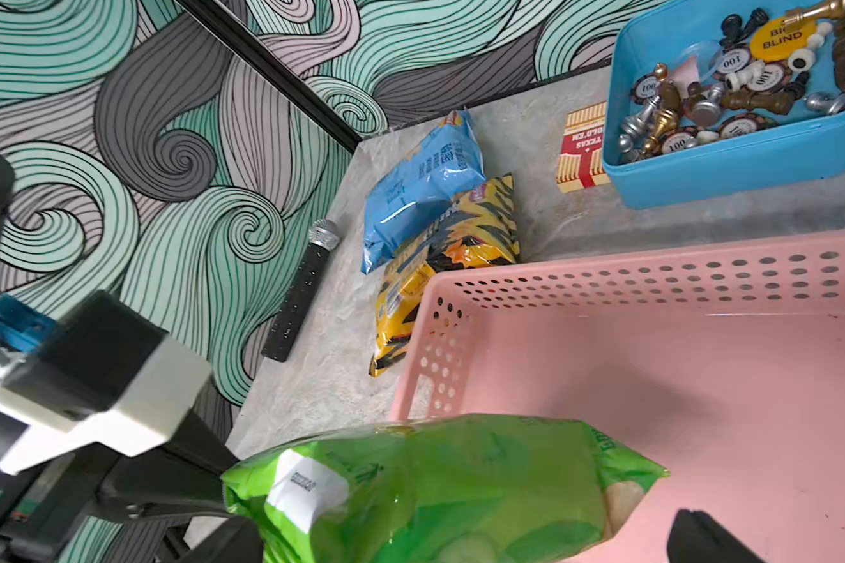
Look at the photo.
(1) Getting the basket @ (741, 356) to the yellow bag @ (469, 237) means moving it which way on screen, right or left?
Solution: left
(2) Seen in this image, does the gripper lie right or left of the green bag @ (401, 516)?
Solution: right
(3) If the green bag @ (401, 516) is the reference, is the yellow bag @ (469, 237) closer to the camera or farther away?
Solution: farther
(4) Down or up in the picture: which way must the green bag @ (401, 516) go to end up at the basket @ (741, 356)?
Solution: up
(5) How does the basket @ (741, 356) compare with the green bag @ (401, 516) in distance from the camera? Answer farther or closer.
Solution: farther
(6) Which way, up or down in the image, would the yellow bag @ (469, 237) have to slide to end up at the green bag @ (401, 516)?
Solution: down
